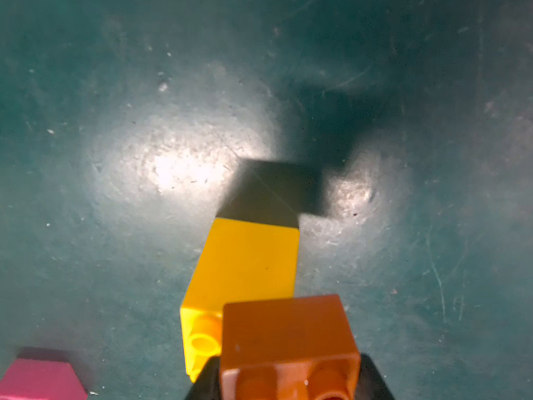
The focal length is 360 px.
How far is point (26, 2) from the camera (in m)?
0.104
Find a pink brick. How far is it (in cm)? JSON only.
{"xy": [38, 397], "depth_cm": 18.0}
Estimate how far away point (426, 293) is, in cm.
14.3
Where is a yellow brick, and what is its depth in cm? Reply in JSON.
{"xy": [247, 256], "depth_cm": 12.0}
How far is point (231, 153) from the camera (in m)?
0.121
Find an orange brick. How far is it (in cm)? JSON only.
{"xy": [290, 354], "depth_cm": 7.5}
